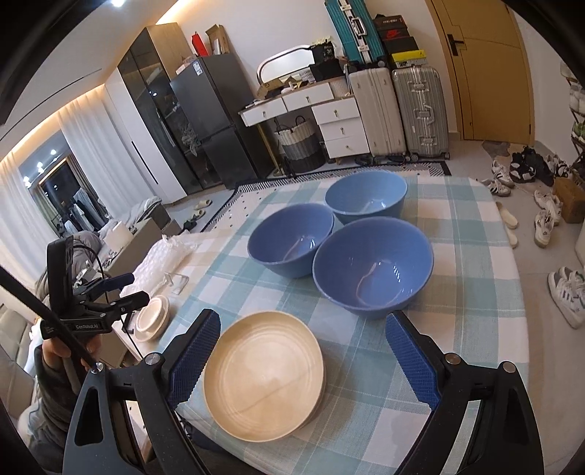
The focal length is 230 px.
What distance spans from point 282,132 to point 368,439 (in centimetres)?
216.1

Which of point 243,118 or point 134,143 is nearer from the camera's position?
point 243,118

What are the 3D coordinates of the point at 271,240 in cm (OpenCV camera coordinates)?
(-6.8, -2.7, 50.3)

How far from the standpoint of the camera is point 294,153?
2.014m

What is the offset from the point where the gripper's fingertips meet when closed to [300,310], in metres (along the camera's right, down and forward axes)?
(-0.004, 0.075, 0.298)

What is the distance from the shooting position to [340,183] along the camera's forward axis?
0.518m

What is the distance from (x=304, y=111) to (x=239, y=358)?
2.369 m

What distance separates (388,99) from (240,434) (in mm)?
1976

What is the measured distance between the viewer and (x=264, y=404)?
0.974 feet

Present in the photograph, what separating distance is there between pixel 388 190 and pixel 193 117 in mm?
2405

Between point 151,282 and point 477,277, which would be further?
point 151,282

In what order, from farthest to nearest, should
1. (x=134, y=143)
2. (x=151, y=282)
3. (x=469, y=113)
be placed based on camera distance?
(x=134, y=143) > (x=469, y=113) > (x=151, y=282)

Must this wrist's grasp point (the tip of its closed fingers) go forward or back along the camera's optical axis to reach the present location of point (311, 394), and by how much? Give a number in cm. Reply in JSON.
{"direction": "forward", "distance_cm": 16.0}

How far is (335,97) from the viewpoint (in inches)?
60.51

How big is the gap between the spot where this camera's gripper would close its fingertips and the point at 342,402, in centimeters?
23.6

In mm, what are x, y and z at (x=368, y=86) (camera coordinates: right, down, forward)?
(512, -1286, 1323)

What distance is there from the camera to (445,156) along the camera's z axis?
4.860ft

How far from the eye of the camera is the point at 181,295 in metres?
0.762

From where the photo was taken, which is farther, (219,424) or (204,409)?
(204,409)

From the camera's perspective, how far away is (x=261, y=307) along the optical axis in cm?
46.7

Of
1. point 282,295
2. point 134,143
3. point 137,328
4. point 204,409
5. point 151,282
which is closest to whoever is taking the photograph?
point 204,409

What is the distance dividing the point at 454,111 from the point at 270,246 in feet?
7.522

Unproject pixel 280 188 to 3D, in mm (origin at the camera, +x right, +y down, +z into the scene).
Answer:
(-80, -244, 820)

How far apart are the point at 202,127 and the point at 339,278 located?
245.6 centimetres

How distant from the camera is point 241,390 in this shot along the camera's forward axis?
0.325m

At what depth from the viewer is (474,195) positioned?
441 mm

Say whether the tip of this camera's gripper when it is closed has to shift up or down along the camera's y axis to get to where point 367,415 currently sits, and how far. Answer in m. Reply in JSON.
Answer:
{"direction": "down", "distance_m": 0.190}
